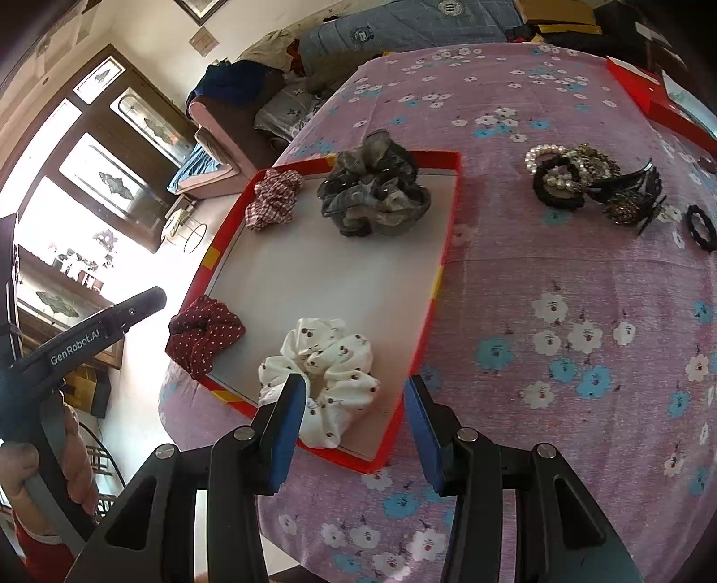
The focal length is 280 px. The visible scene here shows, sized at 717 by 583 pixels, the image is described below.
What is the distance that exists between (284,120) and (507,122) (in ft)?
4.93

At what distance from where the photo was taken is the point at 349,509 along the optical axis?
0.508 feet

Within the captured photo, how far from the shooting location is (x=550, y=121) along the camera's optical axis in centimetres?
20.9

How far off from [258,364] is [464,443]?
0.20m

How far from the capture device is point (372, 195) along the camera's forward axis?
0.20 meters

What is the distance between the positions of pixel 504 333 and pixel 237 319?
0.23m

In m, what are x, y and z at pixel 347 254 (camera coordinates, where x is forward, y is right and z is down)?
(0.238, -0.006, -0.049)

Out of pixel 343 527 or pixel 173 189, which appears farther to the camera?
pixel 173 189

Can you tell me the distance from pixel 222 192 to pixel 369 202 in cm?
247.4

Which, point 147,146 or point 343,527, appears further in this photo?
point 147,146

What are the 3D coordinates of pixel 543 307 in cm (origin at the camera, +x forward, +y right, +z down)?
(15.8, 13.1, -0.2)

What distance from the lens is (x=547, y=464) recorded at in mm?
56

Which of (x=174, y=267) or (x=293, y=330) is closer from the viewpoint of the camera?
(x=293, y=330)

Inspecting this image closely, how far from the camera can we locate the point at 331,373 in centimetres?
17.2

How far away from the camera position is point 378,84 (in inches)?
15.51

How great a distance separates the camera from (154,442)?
1440 mm

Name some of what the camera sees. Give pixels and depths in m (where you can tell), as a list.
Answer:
- red plaid scrunchie (274, 200): 0.271 m
- white cherry-print scrunchie (327, 372): 0.172 m
- small black tie (701, 227)
- grey scrunchie (374, 193): 0.201 m
- red-rimmed tray (443, 241)
- dark red dotted scrunchie (204, 337): 0.224 m

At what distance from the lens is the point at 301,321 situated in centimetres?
19.1
